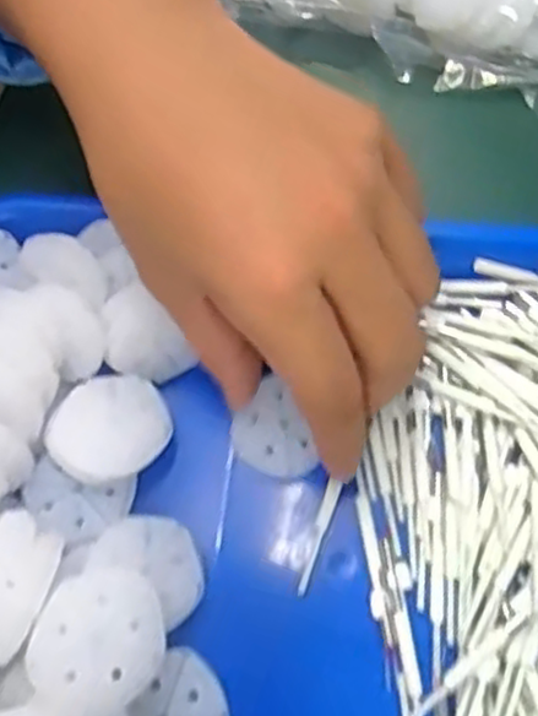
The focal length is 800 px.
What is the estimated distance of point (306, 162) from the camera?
0.24 metres

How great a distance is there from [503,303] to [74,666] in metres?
0.19

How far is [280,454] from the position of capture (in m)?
0.32

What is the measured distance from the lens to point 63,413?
30.9cm

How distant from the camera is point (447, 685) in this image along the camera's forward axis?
0.28 meters

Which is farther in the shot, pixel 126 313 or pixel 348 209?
pixel 126 313

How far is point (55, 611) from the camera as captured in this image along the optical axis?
0.916ft

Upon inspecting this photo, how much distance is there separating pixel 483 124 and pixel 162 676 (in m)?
0.26

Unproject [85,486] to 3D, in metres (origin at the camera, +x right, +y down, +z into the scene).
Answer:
(-0.063, 0.041, 0.314)

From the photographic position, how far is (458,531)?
0.985 feet

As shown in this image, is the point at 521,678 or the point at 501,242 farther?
the point at 501,242

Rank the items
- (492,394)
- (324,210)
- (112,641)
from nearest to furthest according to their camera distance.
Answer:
(324,210) < (112,641) < (492,394)

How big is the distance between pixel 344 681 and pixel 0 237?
8.02 inches

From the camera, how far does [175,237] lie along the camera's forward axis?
0.24m

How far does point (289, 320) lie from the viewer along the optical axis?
0.24 m

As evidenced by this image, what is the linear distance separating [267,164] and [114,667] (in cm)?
15.6

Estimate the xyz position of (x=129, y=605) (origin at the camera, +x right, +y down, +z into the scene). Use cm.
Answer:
(-4.1, 7.1, 27.9)

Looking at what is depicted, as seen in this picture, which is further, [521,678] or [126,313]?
[126,313]

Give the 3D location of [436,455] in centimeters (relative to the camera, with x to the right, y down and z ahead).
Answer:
(6.4, 3.5, 31.1)

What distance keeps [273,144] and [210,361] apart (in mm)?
91

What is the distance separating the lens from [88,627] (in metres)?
0.28

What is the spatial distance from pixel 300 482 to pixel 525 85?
20.8cm

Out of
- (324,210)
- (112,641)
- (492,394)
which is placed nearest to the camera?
(324,210)
